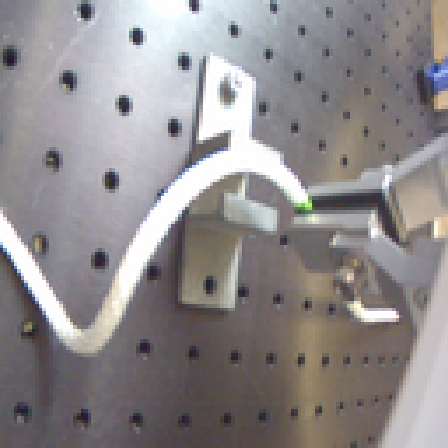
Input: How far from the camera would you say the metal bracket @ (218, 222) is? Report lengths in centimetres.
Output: 15.2
